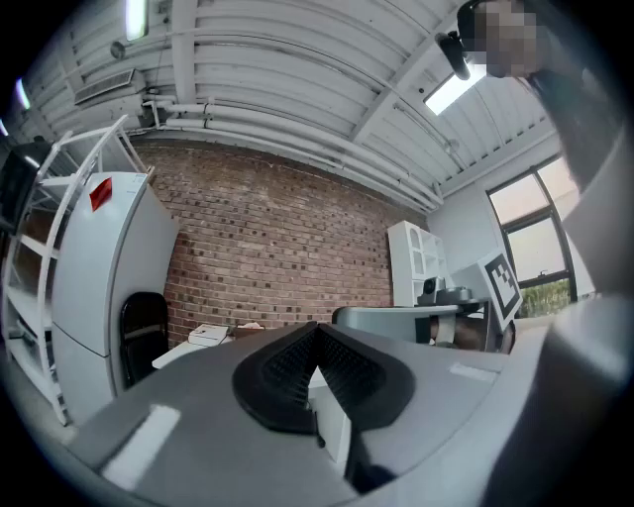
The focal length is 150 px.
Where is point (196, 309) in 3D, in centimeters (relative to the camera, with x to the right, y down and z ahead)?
(-89.8, 42.4, 88.5)

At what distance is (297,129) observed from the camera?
3.979ft

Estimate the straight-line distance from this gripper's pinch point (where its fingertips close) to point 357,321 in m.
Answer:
0.022

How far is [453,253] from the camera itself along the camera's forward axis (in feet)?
6.605

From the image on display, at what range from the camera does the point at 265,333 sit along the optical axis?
89mm

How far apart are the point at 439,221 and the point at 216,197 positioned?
11.232 ft

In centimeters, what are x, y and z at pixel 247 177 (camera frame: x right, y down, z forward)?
(-71.3, -74.5, 132.5)

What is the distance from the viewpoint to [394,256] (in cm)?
169.4

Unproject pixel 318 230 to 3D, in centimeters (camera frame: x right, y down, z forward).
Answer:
(0.0, -22.0, 149.1)

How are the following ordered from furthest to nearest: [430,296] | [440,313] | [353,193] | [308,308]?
1. [353,193]
2. [308,308]
3. [430,296]
4. [440,313]

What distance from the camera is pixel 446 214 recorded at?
224.9 cm

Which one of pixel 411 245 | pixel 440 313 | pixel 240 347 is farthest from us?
pixel 411 245

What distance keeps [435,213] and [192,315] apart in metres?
3.784

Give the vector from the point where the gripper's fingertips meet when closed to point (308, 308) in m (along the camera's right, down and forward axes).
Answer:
(-0.094, 0.434, 1.132)

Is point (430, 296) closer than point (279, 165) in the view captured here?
Yes

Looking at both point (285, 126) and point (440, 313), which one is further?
point (285, 126)

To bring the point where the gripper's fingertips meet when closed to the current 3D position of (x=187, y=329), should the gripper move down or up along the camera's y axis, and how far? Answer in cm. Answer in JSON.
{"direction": "down", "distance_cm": 51.3}

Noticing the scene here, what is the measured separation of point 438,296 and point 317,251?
130.3 centimetres

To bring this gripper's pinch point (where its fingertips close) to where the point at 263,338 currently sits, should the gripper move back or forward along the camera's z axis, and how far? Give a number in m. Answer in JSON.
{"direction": "back", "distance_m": 0.029}

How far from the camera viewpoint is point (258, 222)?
1261 millimetres

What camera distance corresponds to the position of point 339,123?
1.468 m

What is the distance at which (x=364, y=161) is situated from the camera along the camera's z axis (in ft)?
5.685

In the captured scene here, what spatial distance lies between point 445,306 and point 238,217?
1.405 m

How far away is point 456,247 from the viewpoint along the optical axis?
1.989 m

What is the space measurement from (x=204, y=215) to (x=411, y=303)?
7.020ft

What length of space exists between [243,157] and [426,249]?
2472mm
